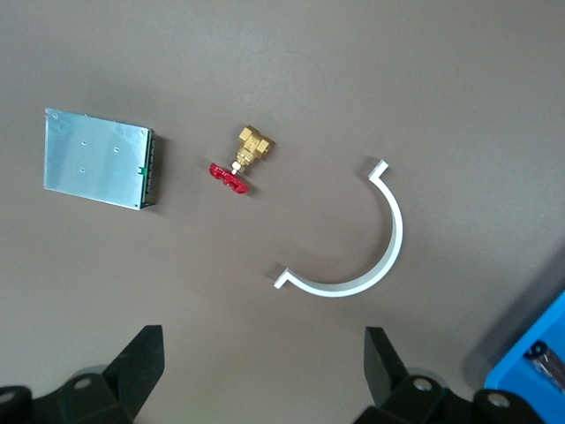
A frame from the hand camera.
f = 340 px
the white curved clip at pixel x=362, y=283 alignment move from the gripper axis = right 10.4 cm and down 4.2 cm
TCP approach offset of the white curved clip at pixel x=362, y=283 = 24.9 cm
